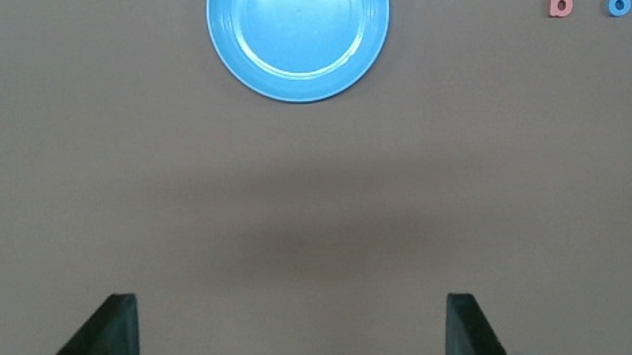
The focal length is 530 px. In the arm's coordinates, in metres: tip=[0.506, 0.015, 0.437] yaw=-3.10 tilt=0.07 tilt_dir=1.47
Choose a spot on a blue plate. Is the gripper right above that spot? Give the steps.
Blue plate: pixel (297, 14)
Where the gripper would land: (321, 100)
Error right in the image ≈ -0.024 m
Error up in the image ≈ 0.098 m
Image right, in the arm's axes = (cos(yaw), sin(yaw)) = (cos(-3.10), sin(-3.10)) = (-0.999, -0.042)
Image up, in the arm's axes = (-sin(yaw), cos(yaw)) = (0.042, -0.999)
Move = error right × image right + error up × image up = -0.024 × (-0.999, -0.042) + 0.098 × (0.042, -0.999) = (0.028, -0.097) m
New position = tip + move = (0.506, 0.015) + (0.028, -0.097) = (0.534, -0.082) m
Distance to move = √(0.028² + (-0.097)²) = 0.101 m
Lined up (within 0.02 m)? 0.101 ≥ 0.02, so no
